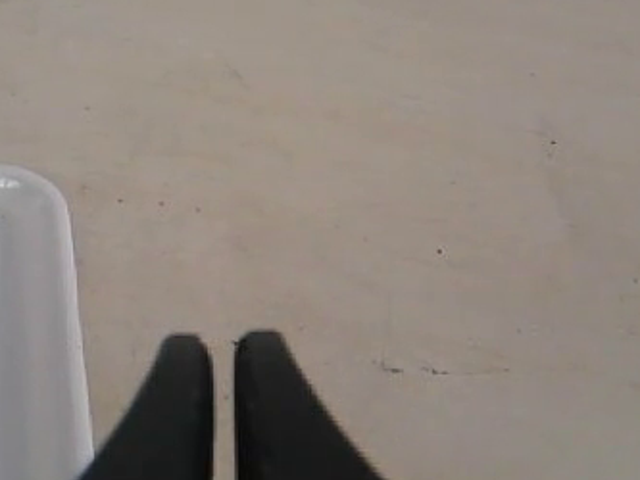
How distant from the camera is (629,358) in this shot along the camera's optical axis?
0.39 m

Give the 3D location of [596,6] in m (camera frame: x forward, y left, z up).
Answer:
(0.626, -0.179, 0.152)

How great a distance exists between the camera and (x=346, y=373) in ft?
1.15

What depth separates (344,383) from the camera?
34.7 centimetres

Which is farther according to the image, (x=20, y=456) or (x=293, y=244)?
(x=293, y=244)

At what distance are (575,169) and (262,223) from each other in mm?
169

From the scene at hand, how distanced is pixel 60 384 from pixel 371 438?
0.347 ft

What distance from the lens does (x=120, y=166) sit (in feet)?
1.34

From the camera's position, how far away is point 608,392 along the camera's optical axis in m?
0.37

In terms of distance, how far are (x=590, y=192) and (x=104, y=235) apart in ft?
0.77

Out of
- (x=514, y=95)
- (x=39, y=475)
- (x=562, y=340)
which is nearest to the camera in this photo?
(x=39, y=475)

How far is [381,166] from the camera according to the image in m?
0.45

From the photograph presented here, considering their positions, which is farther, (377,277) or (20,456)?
(377,277)

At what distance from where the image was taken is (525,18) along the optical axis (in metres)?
0.59

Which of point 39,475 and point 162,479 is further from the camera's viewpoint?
point 39,475

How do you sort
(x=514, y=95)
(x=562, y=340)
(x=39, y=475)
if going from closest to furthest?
(x=39, y=475), (x=562, y=340), (x=514, y=95)

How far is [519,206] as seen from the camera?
447 mm

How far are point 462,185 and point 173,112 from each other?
5.53 inches

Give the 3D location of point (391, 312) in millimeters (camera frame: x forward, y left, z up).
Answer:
(378, -27, -28)

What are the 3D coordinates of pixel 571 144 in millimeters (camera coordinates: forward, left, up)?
(494, -127, 49)

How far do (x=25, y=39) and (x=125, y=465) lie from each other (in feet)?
1.39

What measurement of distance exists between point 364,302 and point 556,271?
91 millimetres

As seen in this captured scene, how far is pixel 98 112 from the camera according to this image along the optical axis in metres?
0.44
